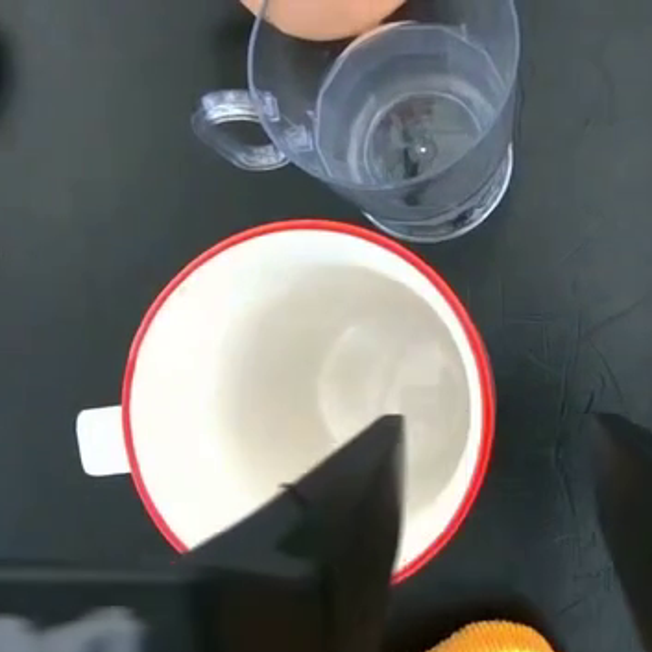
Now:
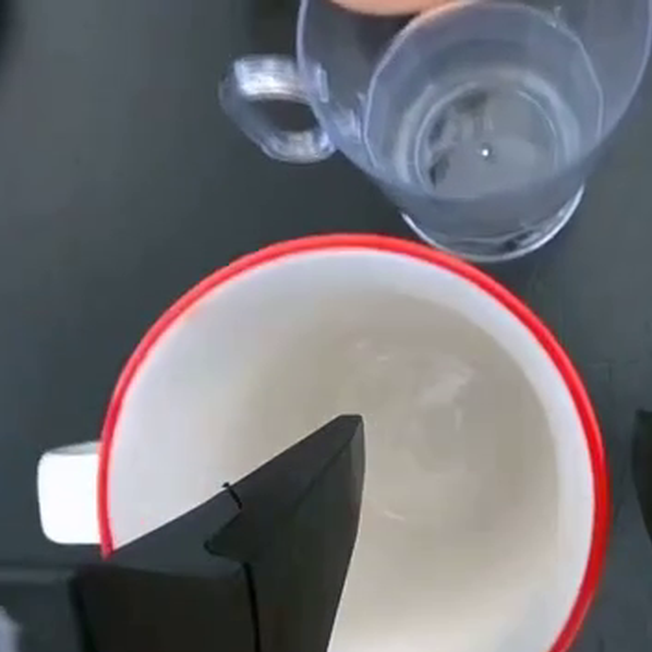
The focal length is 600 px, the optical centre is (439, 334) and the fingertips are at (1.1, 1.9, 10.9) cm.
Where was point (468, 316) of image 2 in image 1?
[414, 291]
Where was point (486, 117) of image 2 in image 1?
[424, 118]
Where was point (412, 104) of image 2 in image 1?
[358, 114]
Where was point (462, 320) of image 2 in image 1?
[411, 294]
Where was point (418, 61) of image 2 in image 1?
[358, 79]
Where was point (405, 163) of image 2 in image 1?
[356, 164]
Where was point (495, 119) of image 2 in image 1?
[432, 119]
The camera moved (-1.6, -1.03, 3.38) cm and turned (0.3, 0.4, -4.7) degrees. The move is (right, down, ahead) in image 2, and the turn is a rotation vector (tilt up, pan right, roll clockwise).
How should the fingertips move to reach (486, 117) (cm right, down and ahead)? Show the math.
Same point in image 1: (424, 118)
Lens distortion: small
Corrected for the turn = (424, 118) rotated by (-0.3, -0.4, 4.7) degrees = (437, 121)
Disparity in x = 437 - 486 = -49 px
Pixels from centre = 437 - 439 = -2 px
Depth = (focal length * move right - pixels from centre * move ahead) / disparity = (600 * (-1.6) - (-2) * 3.38) / (-49) = (-960 - (-6.76)) / (-49) = -953.24 / (-49) = 19.5 cm
Right of the camera = (x - centre x) * depth / focal length = (486 - 439) * 19.5 / 600 = 1.5 cm
Down from the camera = (y - centre y) * depth / focal length = (117 - 334) * 19.5 / 600 = -7.1 cm
Offset = (right, down, depth) - fingertips = (1.5, -7.1, 19.5) - (1.1, 1.9, 10.9) = (0.4, -9.0, 8.6) cm
Between the fingers? no
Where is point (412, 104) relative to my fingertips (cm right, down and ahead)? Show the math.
Same point in image 1: (358, 114)
Lens distortion: small
Corrected for the turn = (358, 114) rotated by (-0.3, -0.4, 4.7) degrees = (372, 111)
Disparity in x = 372 - 412 = -40 px
Pixels from centre = 372 - 439 = -67 px
Depth = (focal length * move right - pixels from centre * move ahead) / disparity = (600 * (-1.6) - (-67) * 3.38) / (-40) = (-960 - (-226.46)) / (-40) = -733.54 / (-40) = 18.3 cm
Right of the camera = (x - centre x) * depth / focal length = (412 - 439) * 18.3 / 600 = -0.8 cm
Down from the camera = (y - centre y) * depth / focal length = (104 - 334) * 18.3 / 600 = -7.0 cm
Offset = (right, down, depth) - fingertips = (-0.8, -7.0, 18.3) - (1.1, 1.9, 10.9) = (-1.9, -8.9, 7.4) cm
Between the fingers? no
